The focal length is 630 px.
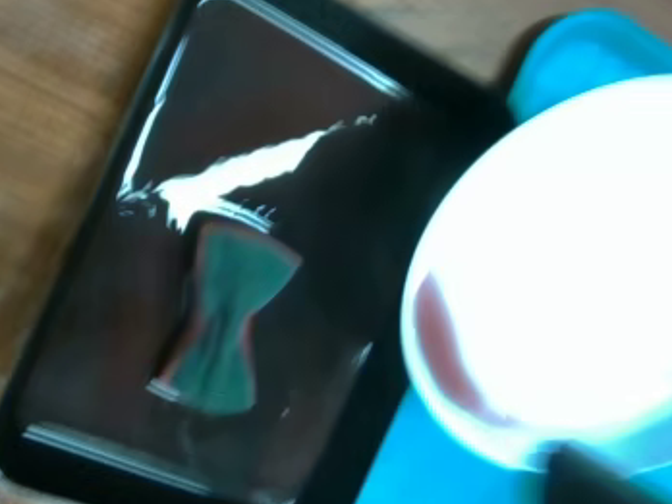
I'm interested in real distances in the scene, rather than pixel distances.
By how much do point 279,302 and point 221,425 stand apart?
75mm

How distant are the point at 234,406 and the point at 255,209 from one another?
0.358ft

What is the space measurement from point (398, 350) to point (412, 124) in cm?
12.6

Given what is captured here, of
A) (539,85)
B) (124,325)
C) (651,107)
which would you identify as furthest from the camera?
(539,85)

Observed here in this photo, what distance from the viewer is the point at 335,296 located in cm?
35.6

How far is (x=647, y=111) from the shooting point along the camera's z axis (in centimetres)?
26.3

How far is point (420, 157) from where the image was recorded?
1.187 feet

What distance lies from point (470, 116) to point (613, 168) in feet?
0.316

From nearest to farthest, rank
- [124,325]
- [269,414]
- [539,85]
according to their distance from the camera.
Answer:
[124,325]
[269,414]
[539,85]

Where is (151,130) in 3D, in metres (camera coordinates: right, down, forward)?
(-0.093, -0.061, 0.308)

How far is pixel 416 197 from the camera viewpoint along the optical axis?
36.5 centimetres

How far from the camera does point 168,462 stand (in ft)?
1.100

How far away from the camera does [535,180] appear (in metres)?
0.279

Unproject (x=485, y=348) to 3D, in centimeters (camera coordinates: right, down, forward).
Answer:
(7.0, 4.6, 30.8)

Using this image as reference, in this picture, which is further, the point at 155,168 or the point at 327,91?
the point at 327,91

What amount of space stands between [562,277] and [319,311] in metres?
0.127

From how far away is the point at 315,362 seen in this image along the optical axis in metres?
0.357

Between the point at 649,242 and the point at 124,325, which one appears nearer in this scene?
the point at 649,242

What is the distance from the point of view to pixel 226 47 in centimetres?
31.5

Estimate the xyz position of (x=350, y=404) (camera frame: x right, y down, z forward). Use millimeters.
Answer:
(7, 87, 365)

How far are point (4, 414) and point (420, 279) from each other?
0.205 meters

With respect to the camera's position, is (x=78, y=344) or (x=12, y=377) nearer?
(x=12, y=377)

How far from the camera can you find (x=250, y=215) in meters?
0.332
